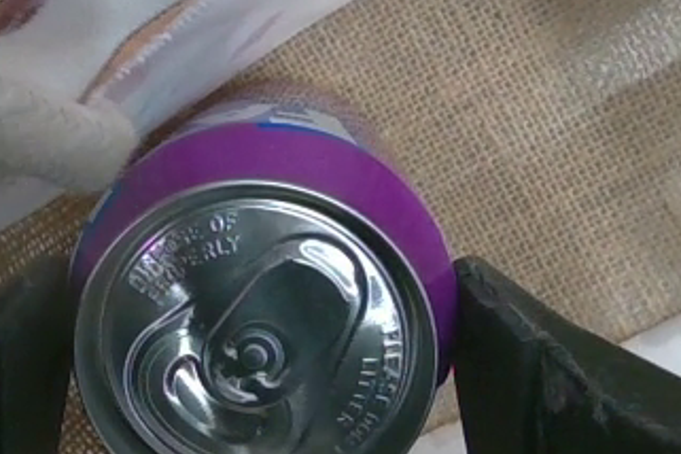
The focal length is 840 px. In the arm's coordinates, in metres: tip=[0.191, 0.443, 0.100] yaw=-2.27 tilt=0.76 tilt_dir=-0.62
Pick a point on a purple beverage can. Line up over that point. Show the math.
Purple beverage can: at (264, 274)
Going straight down, the gripper lands at: (264, 273)
Error right in the image: about 0.002 m
Error up in the image: about 0.008 m
Image right, in the arm's axes = (cos(yaw), sin(yaw)) = (cos(-2.27), sin(-2.27)) = (-0.644, -0.765)
Image up, in the arm's axes = (-sin(yaw), cos(yaw)) = (0.765, -0.644)
Move = error right * image right + error up * image up = 0.002 * (-0.644, -0.765) + 0.008 * (0.765, -0.644) = (0.005, -0.007) m
Target = tip + move = (0.191, 0.443) + (0.005, -0.007) = (0.196, 0.436) m
Distance to move = sqrt(0.005^2 + (-0.007)^2) = 0.009 m
Lined up before the move (within 0.02 m)? 0.009 < 0.02, so yes
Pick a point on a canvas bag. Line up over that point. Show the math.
Canvas bag: at (677, 147)
Going straight down, the gripper lands at: (264, 273)
Error right in the image: about 0.103 m
Error up in the image: about 0.016 m
Image right, in the arm's axes = (cos(yaw), sin(yaw)) = (cos(-2.27), sin(-2.27)) = (-0.644, -0.765)
Image up, in the arm's axes = (-sin(yaw), cos(yaw)) = (0.765, -0.644)
Move = error right * image right + error up * image up = 0.103 * (-0.644, -0.765) + 0.016 * (0.765, -0.644) = (-0.054, -0.089) m
Target = tip + move = (0.191, 0.443) + (-0.054, -0.089) = (0.137, 0.354) m
Distance to move = sqrt((-0.054)^2 + (-0.089)^2) = 0.104 m
Lined up before the move (within 0.02 m)? 0.104 >= 0.02, so no
